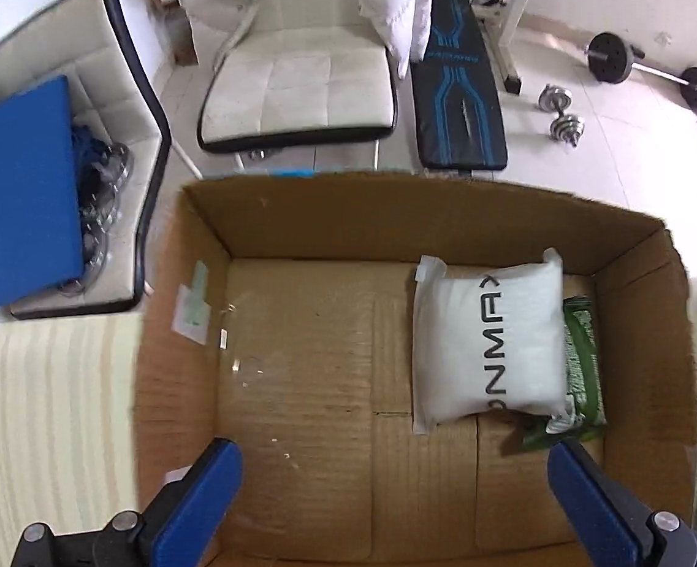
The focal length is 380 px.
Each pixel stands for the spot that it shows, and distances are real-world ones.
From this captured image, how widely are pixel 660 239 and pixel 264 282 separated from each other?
0.30 m

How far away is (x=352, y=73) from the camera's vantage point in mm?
764

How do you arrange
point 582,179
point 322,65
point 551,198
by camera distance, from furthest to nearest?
point 582,179, point 322,65, point 551,198

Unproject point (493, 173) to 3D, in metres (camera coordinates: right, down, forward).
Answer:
(0.467, -0.374, 1.151)

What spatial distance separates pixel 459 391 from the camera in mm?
222

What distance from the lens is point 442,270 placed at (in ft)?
0.87

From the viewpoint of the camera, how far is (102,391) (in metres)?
0.28

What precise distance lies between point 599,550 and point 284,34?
1.07 m

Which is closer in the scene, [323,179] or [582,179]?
[323,179]

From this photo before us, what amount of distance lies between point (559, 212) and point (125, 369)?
0.36m

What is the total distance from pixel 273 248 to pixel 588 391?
25.1 centimetres

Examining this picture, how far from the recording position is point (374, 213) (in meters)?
0.23

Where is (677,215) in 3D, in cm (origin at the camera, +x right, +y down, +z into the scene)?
(138.0, -35.1, 114.0)

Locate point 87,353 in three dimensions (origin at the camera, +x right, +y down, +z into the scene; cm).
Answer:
(-24.9, 5.6, 28.9)

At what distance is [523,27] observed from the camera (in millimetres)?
1476

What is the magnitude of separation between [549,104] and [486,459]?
1.45 meters

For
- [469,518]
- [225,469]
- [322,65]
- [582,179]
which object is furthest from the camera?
[582,179]

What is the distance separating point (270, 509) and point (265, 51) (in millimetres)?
957

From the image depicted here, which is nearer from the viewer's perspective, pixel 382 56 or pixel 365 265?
pixel 365 265

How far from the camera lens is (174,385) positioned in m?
0.21

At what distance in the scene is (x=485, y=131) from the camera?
107.9 cm

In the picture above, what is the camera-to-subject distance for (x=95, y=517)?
0.796 feet

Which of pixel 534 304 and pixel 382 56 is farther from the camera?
pixel 382 56
